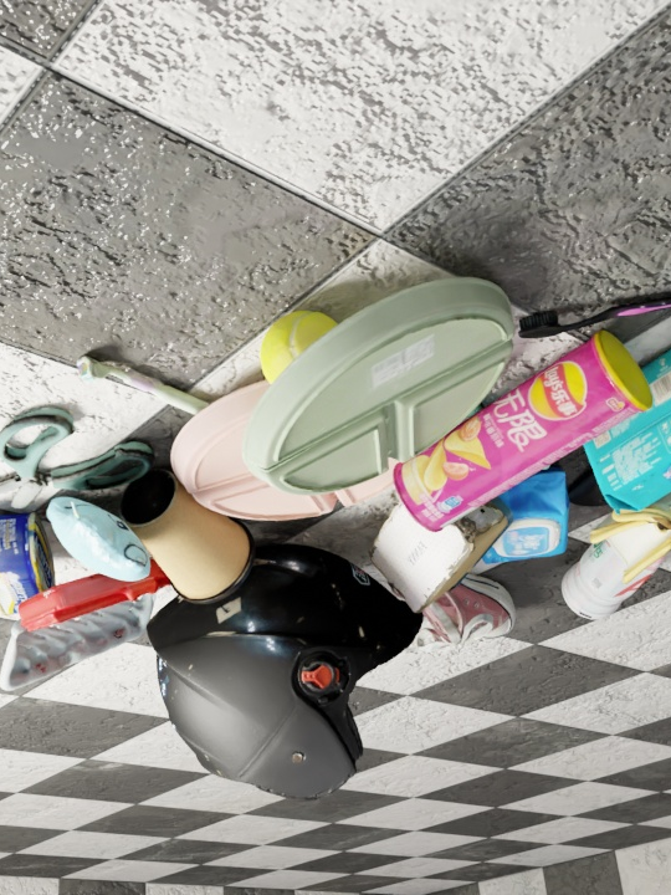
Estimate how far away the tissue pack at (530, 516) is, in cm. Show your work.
Opposite edges: (545, 469), (544, 558)
Actual span across the line of sight ≈ 8.7 cm
Apparent span = √((545 - 544)² + (558 - 469)²) = 89 px
Focal length ≈ 1140 px
Distance = focal length · actual span / apparent span = 1140 · 8.7 / 89 = 111.4 cm
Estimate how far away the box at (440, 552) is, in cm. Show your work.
Opposite edges: (397, 595), (495, 506)
Actual span across the line of sight ≈ 12.7 cm
Apparent span = √((495 - 397)² + (595 - 506)²) = 132 px
Distance = focal length · actual span / apparent span = 1140 · 12.7 / 132 = 109.7 cm
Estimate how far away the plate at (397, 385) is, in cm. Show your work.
Opposite edges: (247, 468), (512, 306)
Actual span across the line of sight ≈ 23.0 cm
Apparent span = √((512 - 247)² + (468 - 306)²) = 311 px
Distance = focal length · actual span / apparent span = 1140 · 23.0 / 311 = 84.3 cm
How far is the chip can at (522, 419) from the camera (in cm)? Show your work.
Opposite edges: (400, 499), (637, 362)
Actual span across the line of sight ≈ 22.2 cm
Apparent span = √((637 - 400)² + (499 - 362)²) = 274 px
Distance = focal length · actual span / apparent span = 1140 · 22.2 / 274 = 92.4 cm
